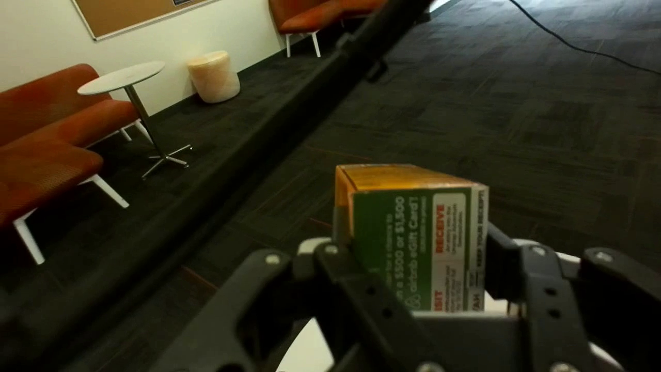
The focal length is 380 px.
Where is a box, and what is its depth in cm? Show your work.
Position in the image: (419, 208)
Edges: (351, 235), (485, 240)
Apparent span = √((485 − 351)² + (240 − 235)²) = 134 px
Physical span ≈ 4.9 cm
Distance = focal length × physical span ÷ apparent span = 380 × 4.9 ÷ 134 = 13.9 cm
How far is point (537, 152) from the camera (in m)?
2.122
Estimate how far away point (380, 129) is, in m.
2.807
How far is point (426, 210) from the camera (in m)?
0.135
